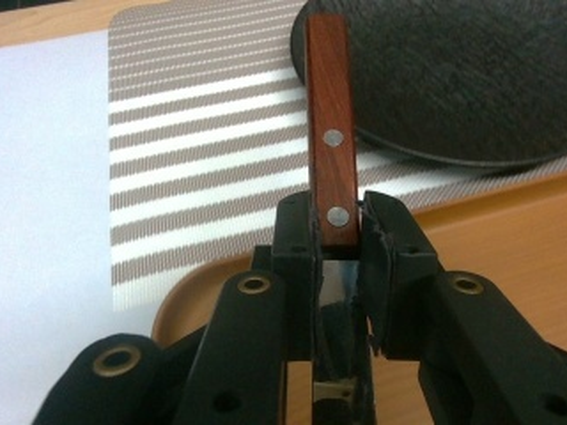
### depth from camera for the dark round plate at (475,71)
Around 0.247 meters.

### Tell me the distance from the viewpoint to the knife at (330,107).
Around 0.108 meters.

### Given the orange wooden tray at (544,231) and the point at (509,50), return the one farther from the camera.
The point at (509,50).

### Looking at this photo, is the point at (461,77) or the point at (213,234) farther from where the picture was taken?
The point at (461,77).

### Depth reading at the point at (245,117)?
Around 0.248 meters.

